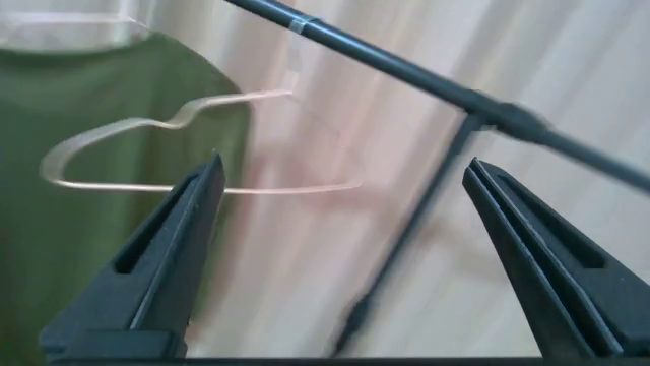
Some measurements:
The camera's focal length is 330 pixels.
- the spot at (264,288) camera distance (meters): 0.752
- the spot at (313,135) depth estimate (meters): 0.598
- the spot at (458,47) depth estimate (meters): 0.513
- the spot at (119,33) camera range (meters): 0.561
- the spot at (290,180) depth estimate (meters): 0.640
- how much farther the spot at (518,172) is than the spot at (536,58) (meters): 0.083
